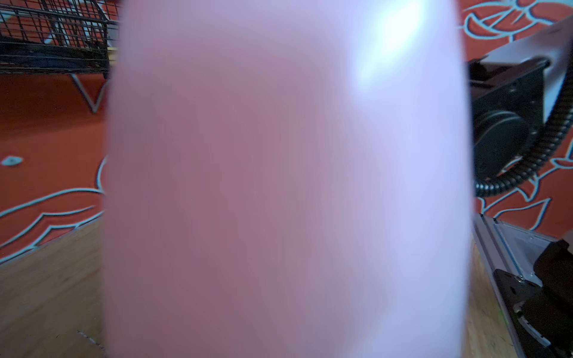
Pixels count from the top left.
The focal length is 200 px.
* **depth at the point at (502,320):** 31.5cm
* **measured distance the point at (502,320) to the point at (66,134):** 78.0cm
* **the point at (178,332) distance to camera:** 6.0cm
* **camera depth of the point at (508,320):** 31.6cm
